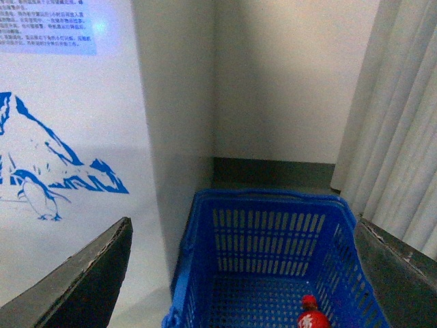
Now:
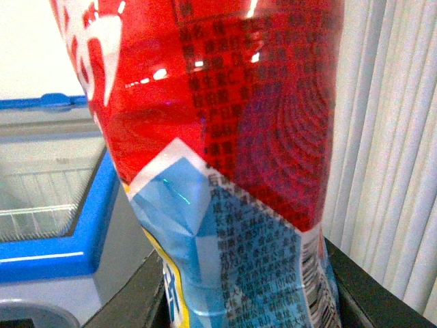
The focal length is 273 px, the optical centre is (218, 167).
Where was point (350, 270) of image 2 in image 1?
on the gripper
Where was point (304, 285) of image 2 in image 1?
moved
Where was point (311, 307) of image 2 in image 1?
moved
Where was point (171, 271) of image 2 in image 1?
moved
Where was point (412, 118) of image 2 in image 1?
out of view
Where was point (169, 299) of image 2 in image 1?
moved
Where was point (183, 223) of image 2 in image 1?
moved
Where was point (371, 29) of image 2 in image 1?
out of view
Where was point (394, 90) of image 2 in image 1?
out of view
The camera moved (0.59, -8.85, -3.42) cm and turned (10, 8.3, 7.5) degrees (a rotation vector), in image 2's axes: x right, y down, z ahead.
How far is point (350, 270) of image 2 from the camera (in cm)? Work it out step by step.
In image 1: it moves with the camera, so can't triangulate
Depth by eye ≈ 7.3 cm
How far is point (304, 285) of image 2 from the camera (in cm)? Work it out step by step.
In image 1: it moved, so can't triangulate
Depth by eye ≈ 6.6 cm
